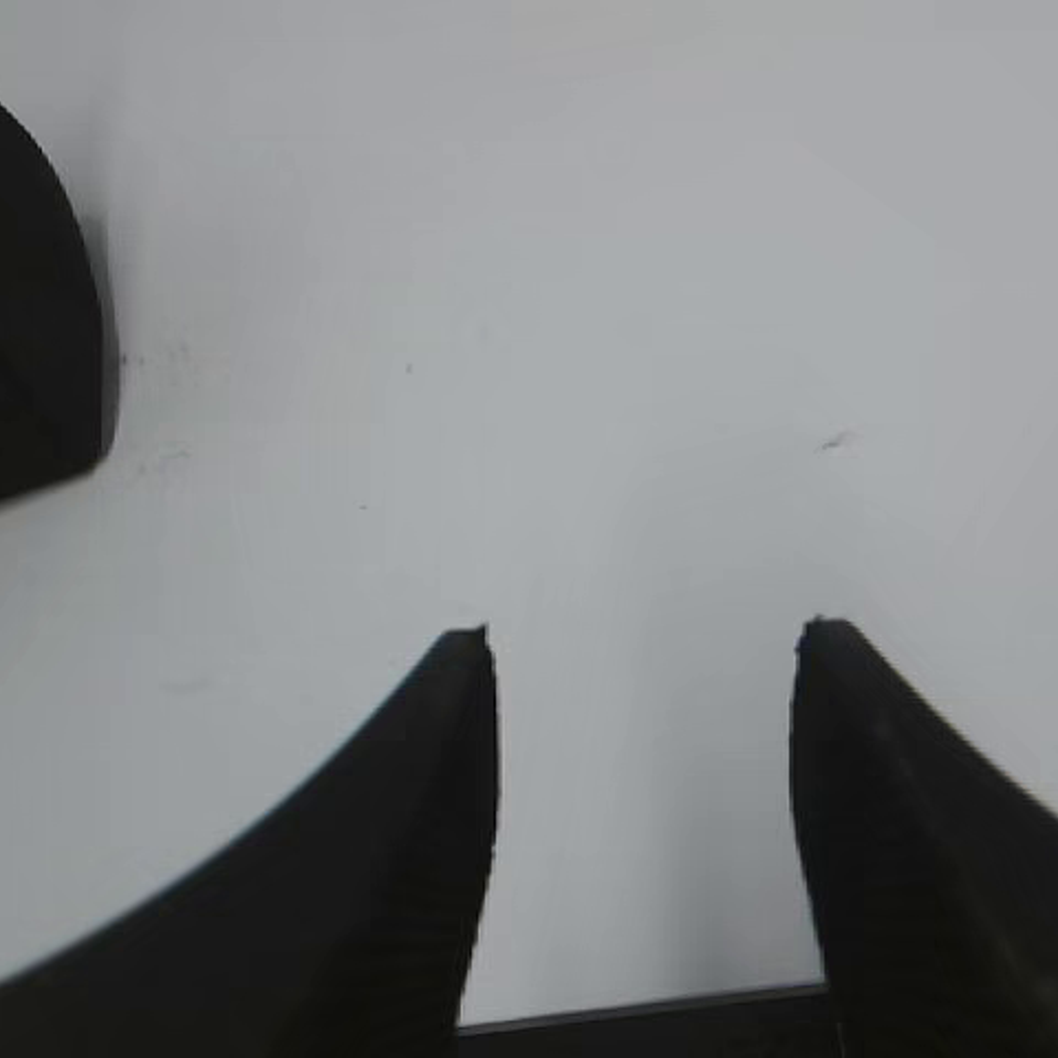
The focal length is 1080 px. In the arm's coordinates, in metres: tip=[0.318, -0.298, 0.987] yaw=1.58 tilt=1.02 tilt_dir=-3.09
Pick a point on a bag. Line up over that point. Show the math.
Bag: at (16, 289)
Where the gripper would land: (696, 1005)
Offset right in the image ≈ -0.215 m
Offset up in the image ≈ 0.216 m
Image right, in the arm's axes = (cos(yaw), sin(yaw)) = (cos(1.58), sin(1.58)) = (-0.009, 1.000)
Image up, in the arm's axes = (-sin(yaw), cos(yaw)) = (-1.000, -0.009)
Move = offset right × image right + offset up × image up = -0.215 × (-0.009, 1.000) + 0.216 × (-1.000, -0.009) = (-0.214, -0.217) m
Target = tip + move = (0.318, -0.298) + (-0.214, -0.217) = (0.104, -0.515) m
Distance to move = √((-0.214)² + (-0.217)²) = 0.305 m
Lined up already (within 0.02 m)? 0.305 ≥ 0.02, so no
